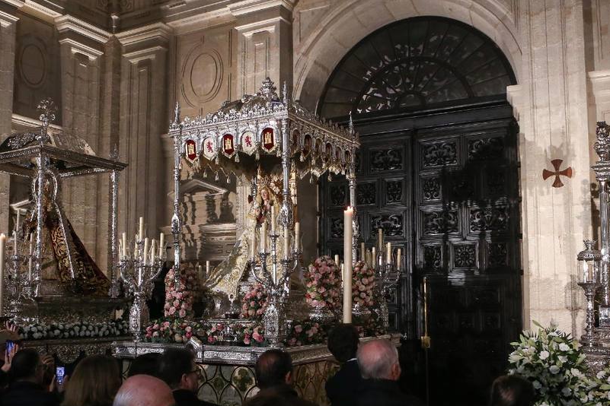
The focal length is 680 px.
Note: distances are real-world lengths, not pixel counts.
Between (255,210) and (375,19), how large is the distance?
4.65 metres

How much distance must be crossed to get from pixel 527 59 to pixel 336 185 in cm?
363

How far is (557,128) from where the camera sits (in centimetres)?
929

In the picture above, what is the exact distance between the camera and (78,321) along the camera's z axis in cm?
881

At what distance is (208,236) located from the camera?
1219 centimetres

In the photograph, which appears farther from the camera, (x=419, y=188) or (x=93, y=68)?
(x=93, y=68)

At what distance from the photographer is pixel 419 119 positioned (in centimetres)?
1099

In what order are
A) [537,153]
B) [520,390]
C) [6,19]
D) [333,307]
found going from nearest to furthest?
1. [520,390]
2. [333,307]
3. [537,153]
4. [6,19]

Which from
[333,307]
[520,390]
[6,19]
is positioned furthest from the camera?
[6,19]

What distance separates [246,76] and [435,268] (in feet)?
15.0

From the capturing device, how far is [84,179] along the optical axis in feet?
40.7

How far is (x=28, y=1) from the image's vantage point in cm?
1166

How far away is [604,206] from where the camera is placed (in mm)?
7997

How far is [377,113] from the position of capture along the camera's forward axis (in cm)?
1154

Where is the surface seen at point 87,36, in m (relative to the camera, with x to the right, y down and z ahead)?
(-4.06, -3.11, 12.79)

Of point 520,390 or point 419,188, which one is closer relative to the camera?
point 520,390

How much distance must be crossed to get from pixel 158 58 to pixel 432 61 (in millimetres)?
5154

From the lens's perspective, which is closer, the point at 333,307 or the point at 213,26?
the point at 333,307

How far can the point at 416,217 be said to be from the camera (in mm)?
10817

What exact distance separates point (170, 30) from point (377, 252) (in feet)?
21.1

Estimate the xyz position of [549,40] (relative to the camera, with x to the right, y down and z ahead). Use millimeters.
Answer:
(3281, -2176, 9564)

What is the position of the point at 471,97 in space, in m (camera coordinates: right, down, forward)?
(2.56, -1.62, 10.86)

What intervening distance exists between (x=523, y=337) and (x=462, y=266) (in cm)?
459
